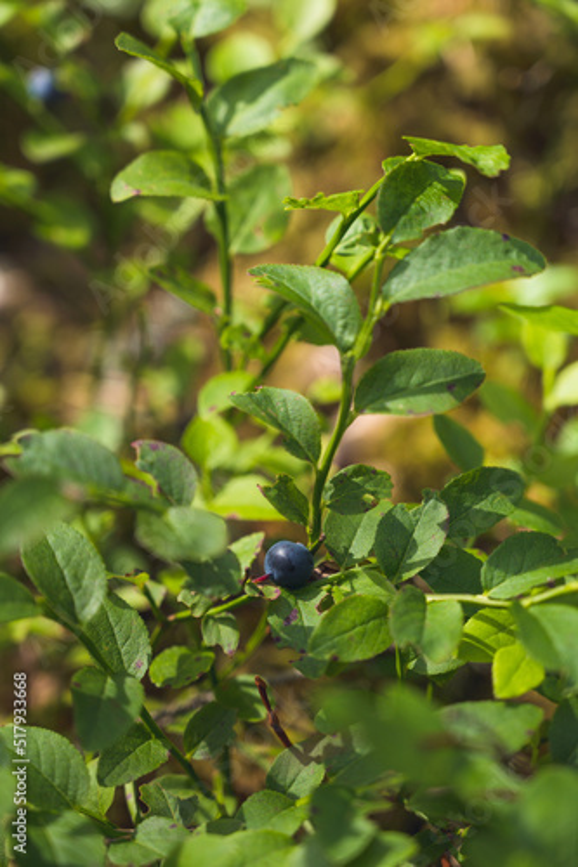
- Give me the direct distance from the twig located at (x=271, y=713) to the blueberry located at (x=289, y=564).
- approximately 3.1 centimetres
- How far does the camera sit from the green leaf located at (x=460, y=264)?
- approximately 17.5 centimetres
- How long is the green leaf located at (x=460, y=264), measured along its longest visible side?
- approximately 2.3 centimetres
- What's the camera's distance to the twig located at (x=271, y=713)?
- approximately 19.6 centimetres
